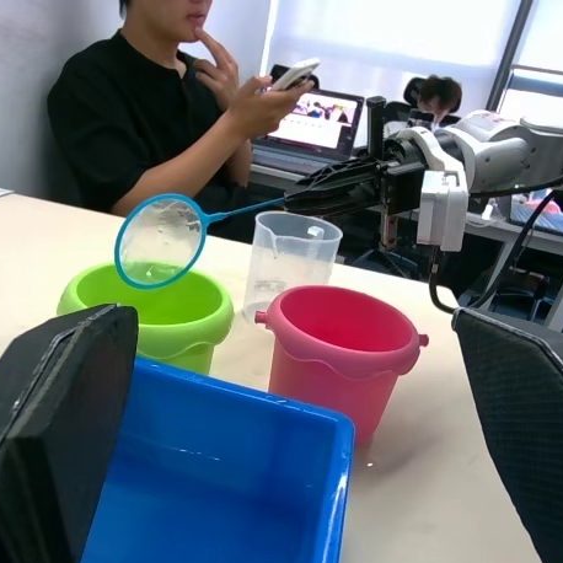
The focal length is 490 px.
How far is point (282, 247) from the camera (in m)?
0.48
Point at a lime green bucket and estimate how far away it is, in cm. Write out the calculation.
Position in the image: (170, 331)
Edges: (85, 272), (221, 340)
Apparent span = √((221 - 85)² + (340 - 272)²) = 152 px
Physical span ≈ 10.8 cm
Depth = focal length × physical span / apparent span = 490 × 10.8 / 152 = 34.8 cm
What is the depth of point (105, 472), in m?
0.08
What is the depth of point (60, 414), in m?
0.06
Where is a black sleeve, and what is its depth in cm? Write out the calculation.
Position in the image: (105, 153)
Edges: (63, 74), (125, 193)
Apparent span = √((125 - 63)² + (193 - 74)²) = 134 px
Physical span ≈ 23.9 cm
Depth = focal length × physical span / apparent span = 490 × 23.9 / 134 = 87.4 cm
